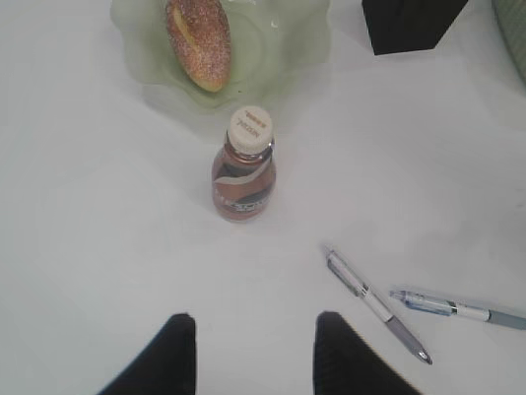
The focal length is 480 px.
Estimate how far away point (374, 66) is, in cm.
54.4
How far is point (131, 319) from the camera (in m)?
0.456
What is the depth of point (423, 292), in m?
0.479
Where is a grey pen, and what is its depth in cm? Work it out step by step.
Location: (339, 266)
Edges: (327, 254), (432, 362)
Size in pixels = √((432 - 327)² + (362 - 254)²) = 151 px
True size ≈ 13.9 cm
Depth = focal length · true size / size in pixels = 480 · 13.9 / 151 = 44.2 cm
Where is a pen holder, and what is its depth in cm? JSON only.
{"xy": [402, 25], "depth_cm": 50.4}
